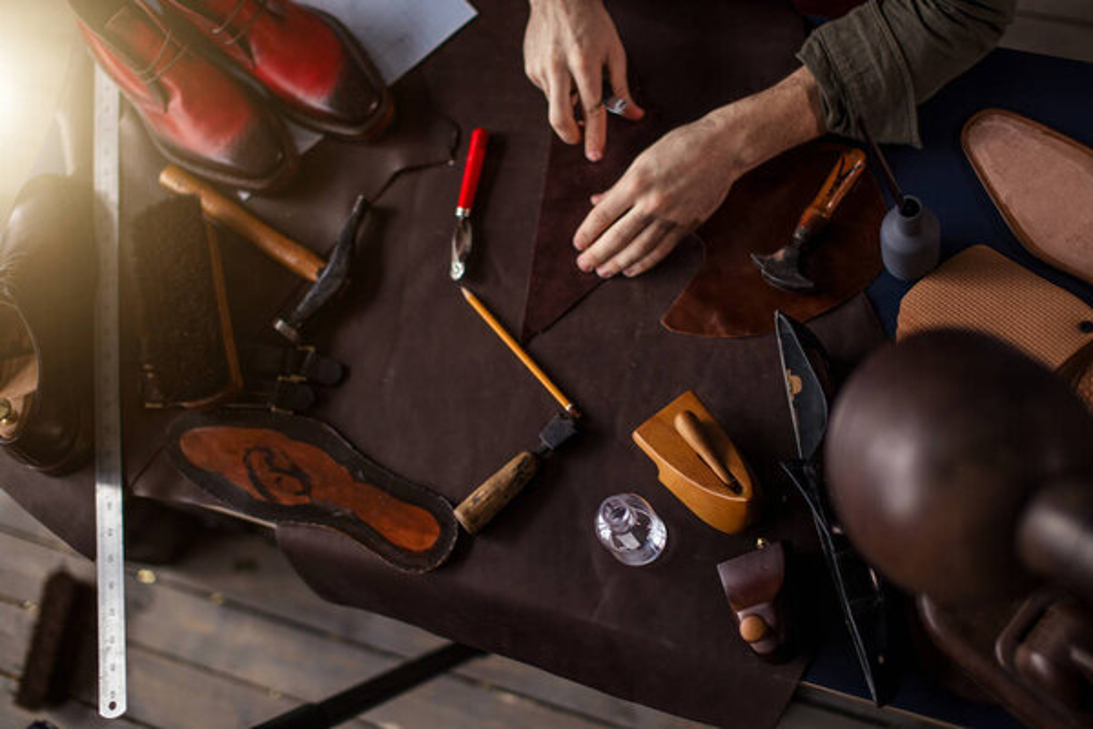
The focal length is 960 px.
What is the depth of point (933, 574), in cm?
43.7
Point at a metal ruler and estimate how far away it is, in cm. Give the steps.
Position in the image: (106, 400)
Endpoints: (95, 66), (112, 717)
Apparent size = sqrt((112 - 95)**2 + (717 - 66)**2) = 651 px
Physical size ~ 63.4 cm
Distance from the camera = focal length * physical size / apparent size = 960 * 63.4 / 651 = 93.5 cm
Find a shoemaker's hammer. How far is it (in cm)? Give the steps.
Position in the image: (279, 246)
Endpoints: (164, 170), (341, 288)
Apparent size = sqrt((341 - 164)**2 + (288 - 170)**2) = 213 px
Physical size ~ 19.2 cm
Distance from the camera = focal length * physical size / apparent size = 960 * 19.2 / 213 = 86.5 cm
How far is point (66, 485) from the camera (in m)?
0.92
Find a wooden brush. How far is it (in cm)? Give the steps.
Position in the image: (183, 308)
Endpoints: (170, 199), (195, 407)
Apparent size = sqrt((195 - 170)**2 + (407 - 199)**2) = 209 px
Physical size ~ 18.4 cm
Distance from the camera = focal length * physical size / apparent size = 960 * 18.4 / 209 = 84.5 cm
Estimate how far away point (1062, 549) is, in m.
0.42
